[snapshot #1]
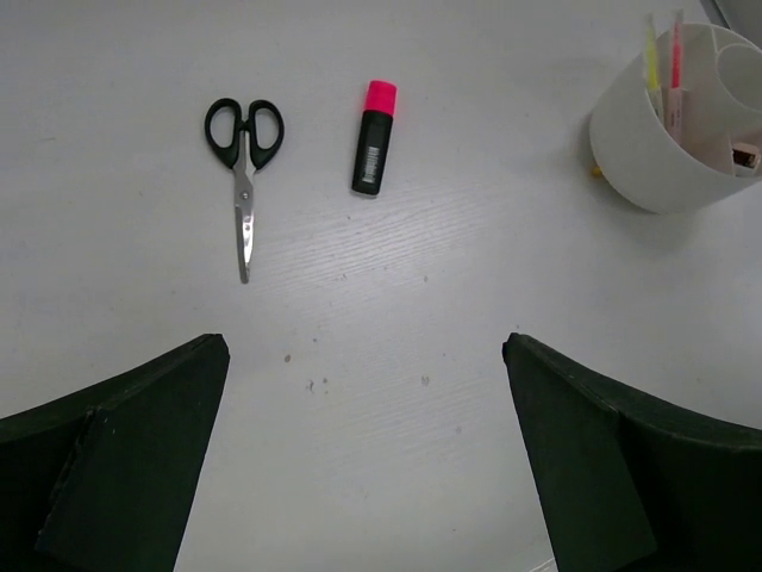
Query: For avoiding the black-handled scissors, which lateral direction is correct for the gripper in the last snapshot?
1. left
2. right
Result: 2
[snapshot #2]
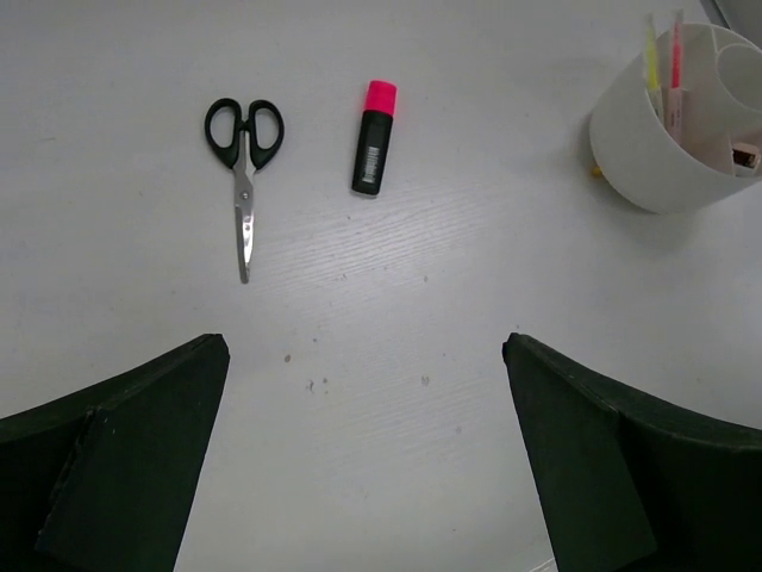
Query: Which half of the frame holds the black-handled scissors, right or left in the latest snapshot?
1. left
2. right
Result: 1
